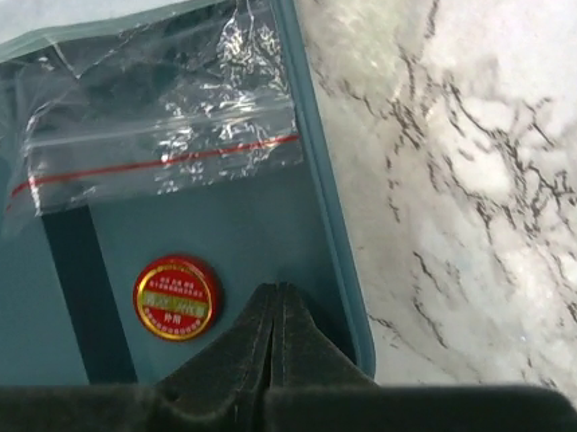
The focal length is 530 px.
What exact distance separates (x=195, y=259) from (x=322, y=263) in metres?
0.040

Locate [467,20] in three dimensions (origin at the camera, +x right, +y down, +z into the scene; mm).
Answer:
(49, -53, 144)

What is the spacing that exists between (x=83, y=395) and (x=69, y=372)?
0.160m

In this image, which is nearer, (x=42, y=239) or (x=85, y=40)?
(x=85, y=40)

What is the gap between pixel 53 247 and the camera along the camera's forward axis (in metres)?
0.172

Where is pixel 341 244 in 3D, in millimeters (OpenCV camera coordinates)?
(15, 8, 148)

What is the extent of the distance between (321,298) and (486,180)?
5.9 cm

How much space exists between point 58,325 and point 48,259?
0.022 m

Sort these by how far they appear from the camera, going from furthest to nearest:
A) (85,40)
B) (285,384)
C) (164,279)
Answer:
(164,279)
(85,40)
(285,384)

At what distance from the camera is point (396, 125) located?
0.488ft

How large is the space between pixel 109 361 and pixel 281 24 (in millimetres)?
120

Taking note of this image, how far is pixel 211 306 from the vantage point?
160 mm

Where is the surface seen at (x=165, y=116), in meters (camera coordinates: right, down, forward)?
(-0.035, -0.028, 0.150)

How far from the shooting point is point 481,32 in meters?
0.143

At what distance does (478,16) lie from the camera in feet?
0.469

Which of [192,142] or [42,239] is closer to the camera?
[192,142]

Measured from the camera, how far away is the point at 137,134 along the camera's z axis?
0.151 meters

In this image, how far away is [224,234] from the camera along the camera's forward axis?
0.536 feet

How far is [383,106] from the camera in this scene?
0.149 m

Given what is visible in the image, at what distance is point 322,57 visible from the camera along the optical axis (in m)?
0.150

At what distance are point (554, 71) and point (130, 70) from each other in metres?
0.116

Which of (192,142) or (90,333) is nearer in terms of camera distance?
(192,142)

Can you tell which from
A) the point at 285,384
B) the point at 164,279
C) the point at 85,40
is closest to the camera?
the point at 285,384
